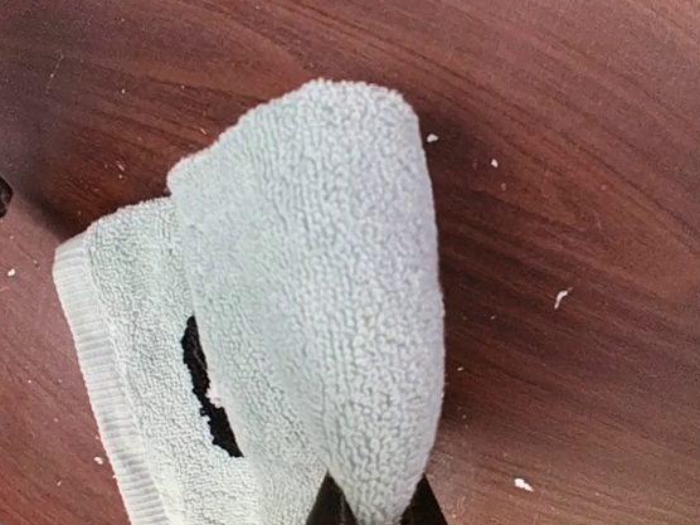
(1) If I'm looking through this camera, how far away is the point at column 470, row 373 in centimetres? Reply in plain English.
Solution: About 13.1cm.
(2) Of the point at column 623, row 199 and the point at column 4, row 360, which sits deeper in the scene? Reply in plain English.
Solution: Probably the point at column 4, row 360.
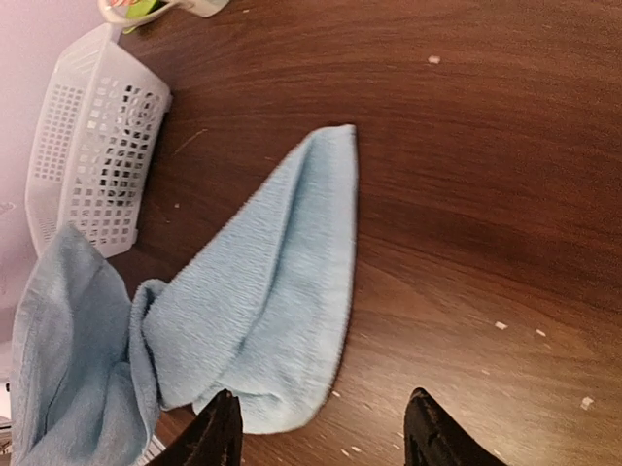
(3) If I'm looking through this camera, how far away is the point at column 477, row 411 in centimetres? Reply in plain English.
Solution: About 14.4cm.
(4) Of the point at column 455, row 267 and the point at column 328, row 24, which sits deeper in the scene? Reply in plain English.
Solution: Probably the point at column 328, row 24.
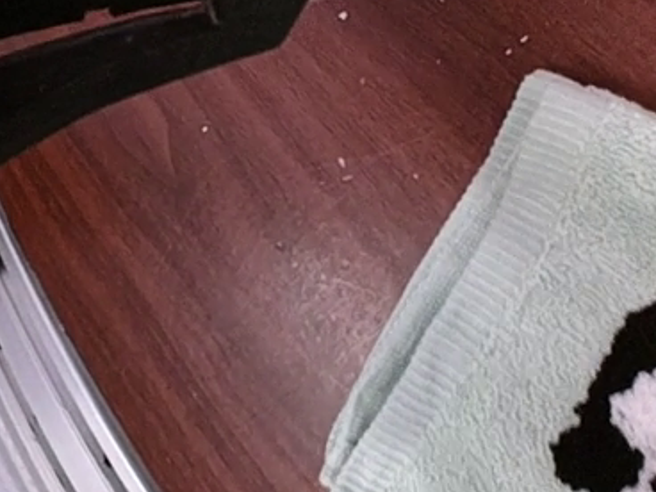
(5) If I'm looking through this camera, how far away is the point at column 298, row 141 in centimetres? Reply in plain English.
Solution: About 18.9cm.
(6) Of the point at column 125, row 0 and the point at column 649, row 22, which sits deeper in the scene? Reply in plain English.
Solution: Probably the point at column 649, row 22.
